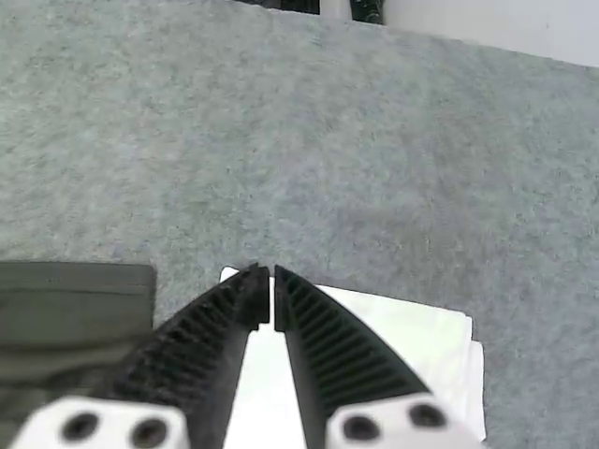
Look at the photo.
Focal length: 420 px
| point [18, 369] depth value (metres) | 0.236 |
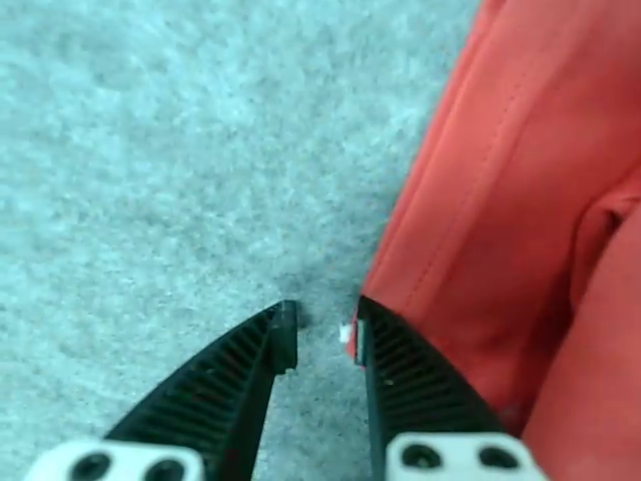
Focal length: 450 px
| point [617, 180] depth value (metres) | 0.096 |
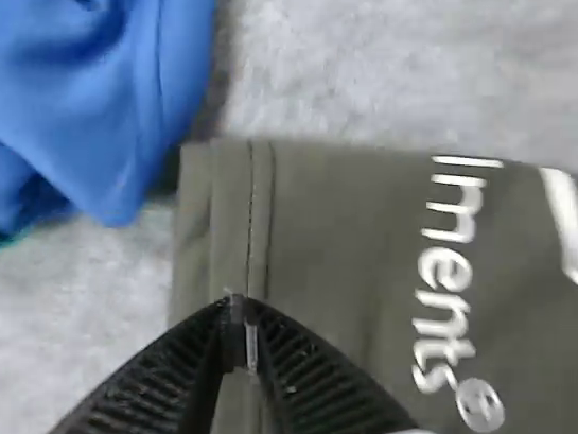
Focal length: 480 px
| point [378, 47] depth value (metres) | 0.145 |
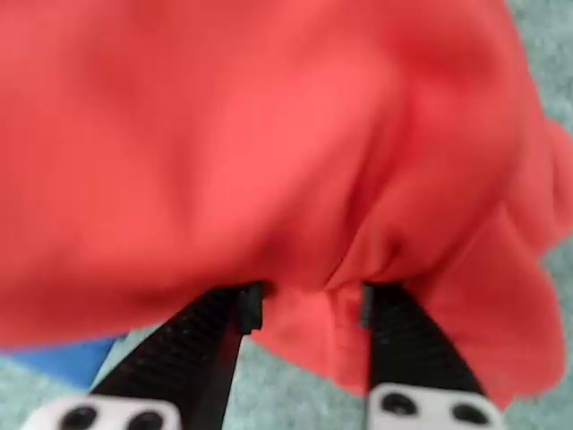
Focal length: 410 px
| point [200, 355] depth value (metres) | 0.090 |
